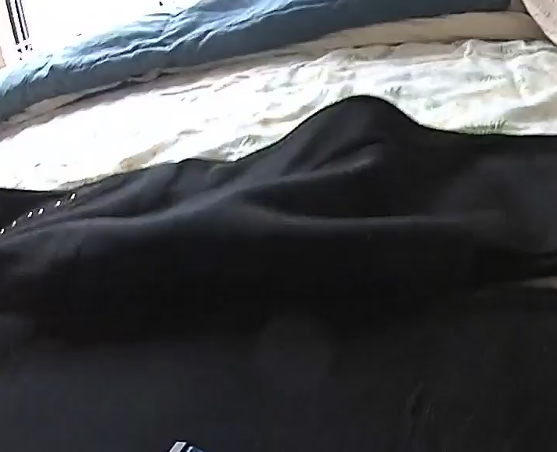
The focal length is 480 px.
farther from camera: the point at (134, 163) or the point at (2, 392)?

My answer is the point at (134, 163).

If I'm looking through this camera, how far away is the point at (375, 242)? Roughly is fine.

I'd estimate 0.21 m.

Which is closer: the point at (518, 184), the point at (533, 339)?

The point at (533, 339) is nearer.

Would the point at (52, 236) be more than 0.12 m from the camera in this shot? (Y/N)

Y

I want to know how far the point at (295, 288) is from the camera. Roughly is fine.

About 0.22 m from the camera.

